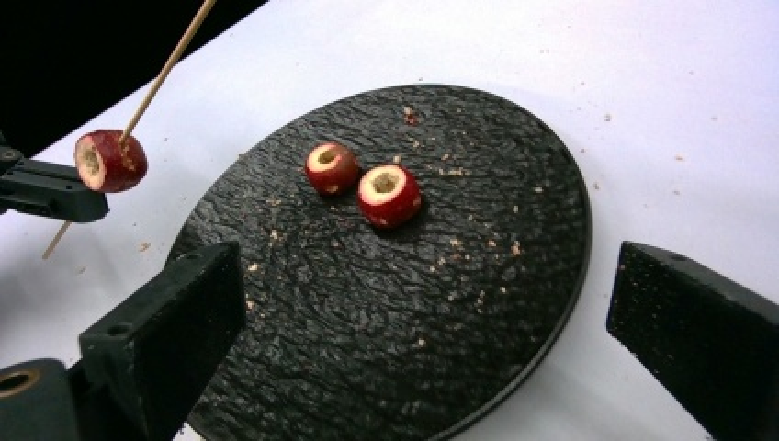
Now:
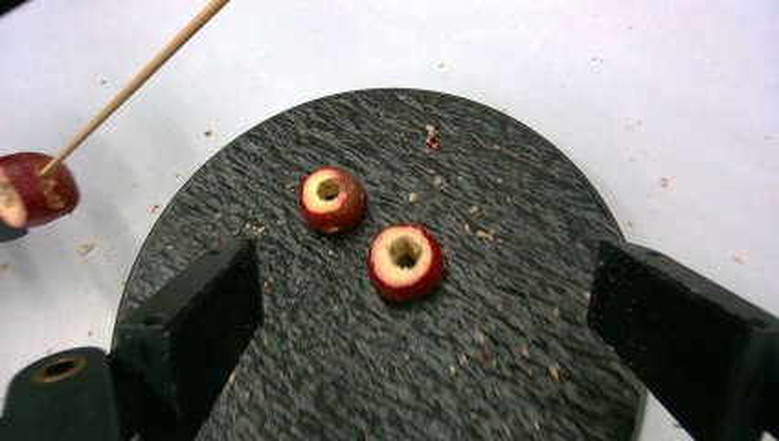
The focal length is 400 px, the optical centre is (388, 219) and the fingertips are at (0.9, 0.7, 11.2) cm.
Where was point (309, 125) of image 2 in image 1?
[315, 125]
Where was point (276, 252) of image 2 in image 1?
[290, 212]
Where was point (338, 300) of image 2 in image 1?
[338, 240]
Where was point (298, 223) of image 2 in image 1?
[308, 194]
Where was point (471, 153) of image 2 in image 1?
[441, 121]
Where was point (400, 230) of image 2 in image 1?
[382, 169]
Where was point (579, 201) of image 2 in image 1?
[534, 137]
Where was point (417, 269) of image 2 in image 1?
[395, 190]
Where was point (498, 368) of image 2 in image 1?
[470, 261]
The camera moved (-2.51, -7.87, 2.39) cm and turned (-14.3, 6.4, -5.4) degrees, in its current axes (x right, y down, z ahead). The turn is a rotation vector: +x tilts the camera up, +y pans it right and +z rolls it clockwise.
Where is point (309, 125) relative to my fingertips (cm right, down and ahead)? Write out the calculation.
Same point in image 1: (315, 125)
Lens distortion: small
Without the rotation = (315, 125) rotated by (14.3, -6.4, 5.4) degrees = (273, -4)
Disparity in y = -4 - 125 = -129 px
Pixels from centre = -4 - 219 = -223 px
Depth = (focal length * move down - pixels from centre * move ahead) / disparity = (400 * (-7.87) - (-223) * 2.39) / (-129) = (-3148 - (-532.97)) / (-129) = -2615.03 / (-129) = 20.3 cm
Right of the camera = (x - centre x) * depth / focal length = (309 - 388) * 20.3 / 400 = -4.0 cm
Down from the camera = (y - centre y) * depth / focal length = (125 - 219) * 20.3 / 400 = -4.8 cm
From the fingertips = (right, down, depth) - fingertips = (-4.0, -4.8, 20.3) - (0.9, 0.7, 11.2) = (-4.9, -5.5, 9.1) cm
Between the fingers? no
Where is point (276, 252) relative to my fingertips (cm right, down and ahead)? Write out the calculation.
Same point in image 1: (290, 212)
Lens distortion: small
Without the rotation = (290, 212) rotated by (14.3, -6.4, 5.4) degrees = (242, 95)
Disparity in y = 95 - 252 = -157 px
Pixels from centre = 95 - 219 = -124 px
Depth = (focal length * move down - pixels from centre * move ahead) / disparity = (400 * (-7.87) - (-124) * 2.39) / (-157) = (-3148 - (-296.36)) / (-157) = -2851.64 / (-157) = 18.2 cm
Right of the camera = (x - centre x) * depth / focal length = (276 - 388) * 18.2 / 400 = -5.1 cm
Down from the camera = (y - centre y) * depth / focal length = (252 - 219) * 18.2 / 400 = 1.5 cm
From the fingertips = (right, down, depth) - fingertips = (-5.1, 1.5, 18.2) - (0.9, 0.7, 11.2) = (-6.0, 0.8, 7.0) cm
Between the fingers? no
